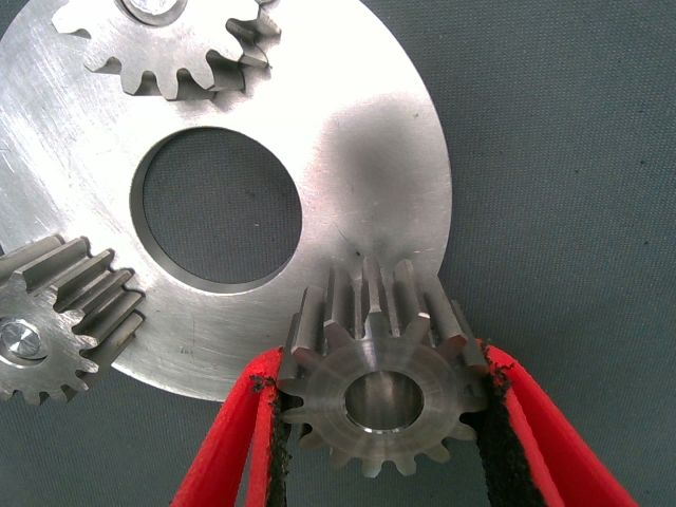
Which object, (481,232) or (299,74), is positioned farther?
(481,232)

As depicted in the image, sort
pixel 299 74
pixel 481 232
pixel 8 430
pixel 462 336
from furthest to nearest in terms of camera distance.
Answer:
pixel 8 430
pixel 481 232
pixel 299 74
pixel 462 336

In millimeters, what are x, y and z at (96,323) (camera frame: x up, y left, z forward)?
(-16, 64, 105)

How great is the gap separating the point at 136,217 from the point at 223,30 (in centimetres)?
6.5

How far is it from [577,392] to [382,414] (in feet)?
0.319

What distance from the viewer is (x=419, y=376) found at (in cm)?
7.7

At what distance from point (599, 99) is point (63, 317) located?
14.8 centimetres

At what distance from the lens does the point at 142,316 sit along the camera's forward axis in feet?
0.415

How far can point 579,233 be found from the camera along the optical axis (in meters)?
0.122

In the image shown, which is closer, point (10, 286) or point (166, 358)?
point (10, 286)

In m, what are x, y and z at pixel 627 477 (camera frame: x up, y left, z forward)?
(-0.085, -0.113, 0.159)

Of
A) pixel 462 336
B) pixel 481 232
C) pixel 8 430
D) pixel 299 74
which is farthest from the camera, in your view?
pixel 8 430

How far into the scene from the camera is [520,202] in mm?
118

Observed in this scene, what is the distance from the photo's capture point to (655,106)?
0.355 ft

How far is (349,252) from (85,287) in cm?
7.2

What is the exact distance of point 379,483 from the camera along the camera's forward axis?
0.532ft

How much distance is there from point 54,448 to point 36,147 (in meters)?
0.120

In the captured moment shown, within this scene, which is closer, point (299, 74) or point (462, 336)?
point (462, 336)

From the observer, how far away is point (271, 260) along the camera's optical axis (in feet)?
0.413

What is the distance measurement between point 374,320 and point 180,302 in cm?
7.3

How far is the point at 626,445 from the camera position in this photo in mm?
153

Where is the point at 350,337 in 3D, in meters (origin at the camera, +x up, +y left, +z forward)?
(-0.014, -0.002, 0.077)

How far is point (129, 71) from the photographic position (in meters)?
0.078
